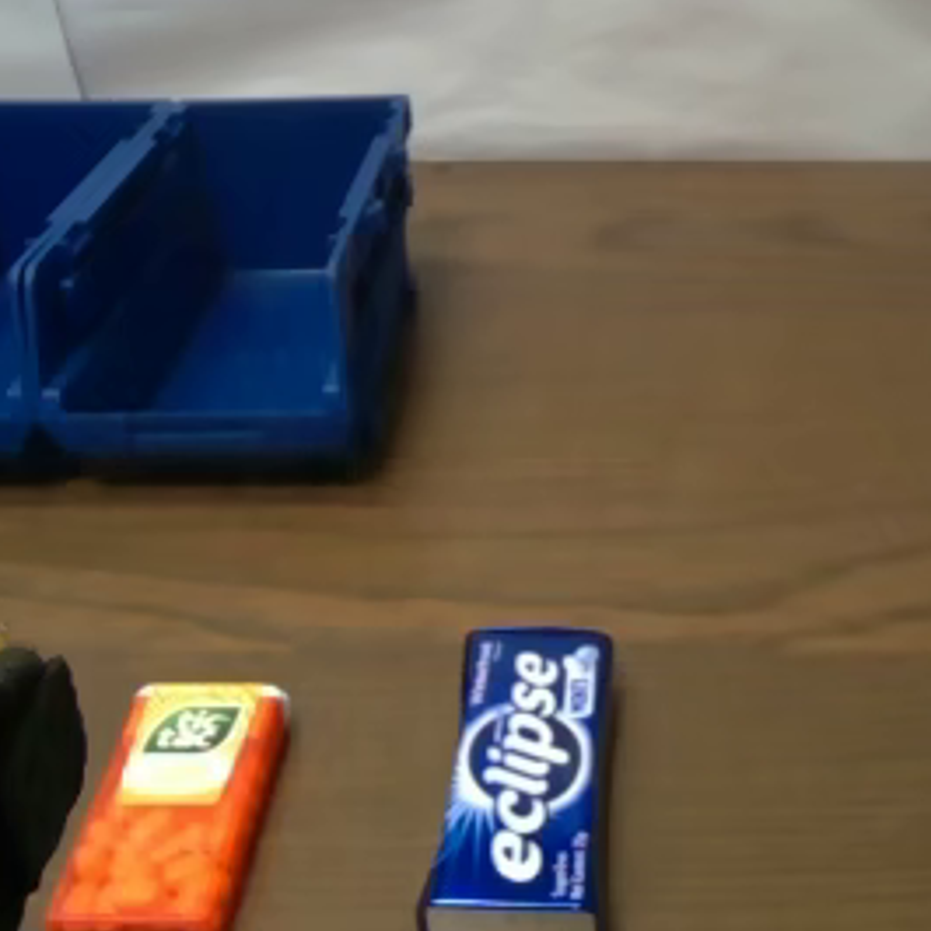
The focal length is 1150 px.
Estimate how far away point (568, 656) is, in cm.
29.0
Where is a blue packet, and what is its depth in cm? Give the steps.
Pixel: (512, 883)
Opposite edges: (453, 779), (603, 786)
Span in pixels = √((603 − 453)² + (786 − 779)²) = 150 px
Actual span ≈ 3.4 cm
Depth = focal length × actual span / span in pixels = 1150 × 3.4 / 150 = 26.1 cm
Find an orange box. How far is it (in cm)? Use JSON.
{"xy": [162, 845], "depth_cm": 25.4}
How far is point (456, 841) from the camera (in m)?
0.246
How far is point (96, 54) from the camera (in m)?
0.586
